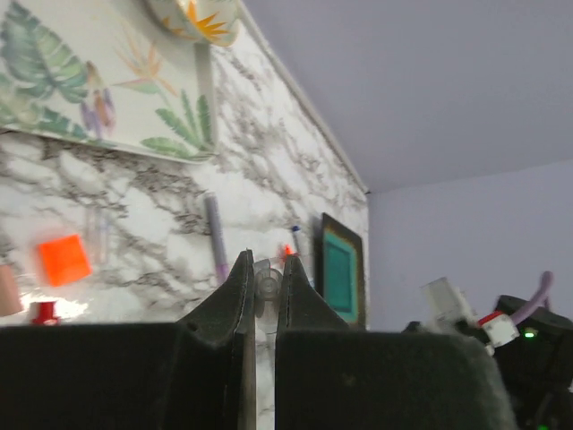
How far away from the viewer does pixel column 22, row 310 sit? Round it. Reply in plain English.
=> It's about 0.22 m away.
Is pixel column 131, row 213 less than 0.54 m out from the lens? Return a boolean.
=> True
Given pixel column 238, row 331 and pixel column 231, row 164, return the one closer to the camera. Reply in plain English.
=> Pixel column 238, row 331 is the nearer one.
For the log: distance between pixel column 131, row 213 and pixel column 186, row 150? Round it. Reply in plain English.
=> 0.10 m or so.
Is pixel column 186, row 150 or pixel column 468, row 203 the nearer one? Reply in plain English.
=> The nearer one is pixel column 186, row 150.
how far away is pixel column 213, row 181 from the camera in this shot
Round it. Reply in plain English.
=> I'd say 0.41 m.
